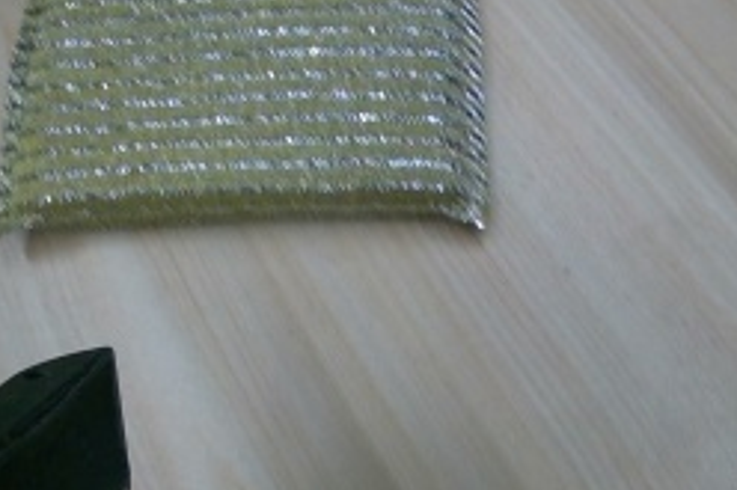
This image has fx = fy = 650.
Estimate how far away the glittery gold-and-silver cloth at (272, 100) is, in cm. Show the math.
Actual span ≈ 13.7 cm
Endpoints: (11, 104), (484, 98)
Span in pixels = √((484 - 11)² + (104 - 98)²) = 473 px
Distance from the camera = focal length · actual span / span in pixels = 650 · 13.7 / 473 = 18.8 cm
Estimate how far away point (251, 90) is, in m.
0.185
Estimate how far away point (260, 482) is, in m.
0.154
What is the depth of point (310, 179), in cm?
17.4
